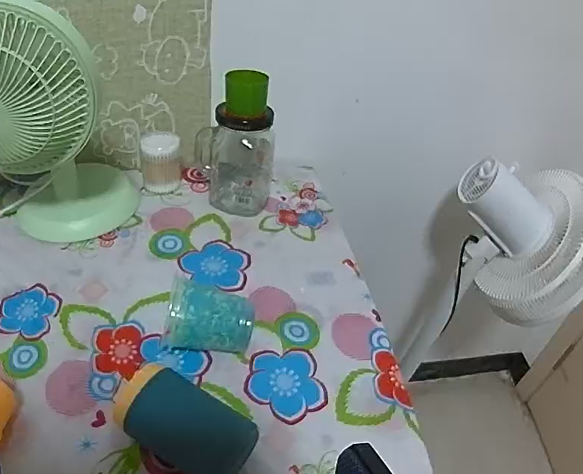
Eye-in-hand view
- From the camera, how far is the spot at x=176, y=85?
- Approximately 635 millimetres.
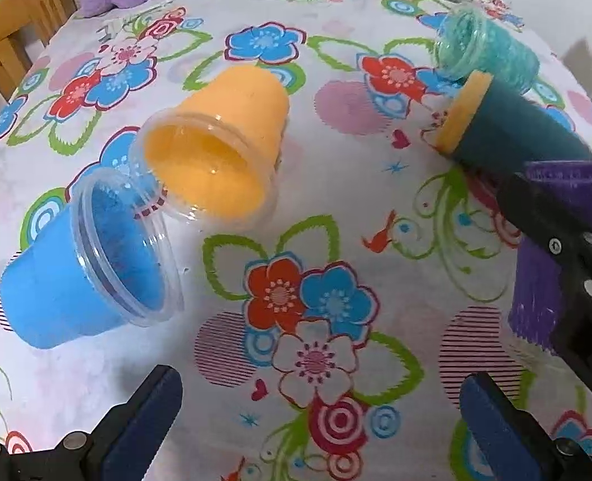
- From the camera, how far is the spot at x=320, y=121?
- Approximately 231 millimetres.
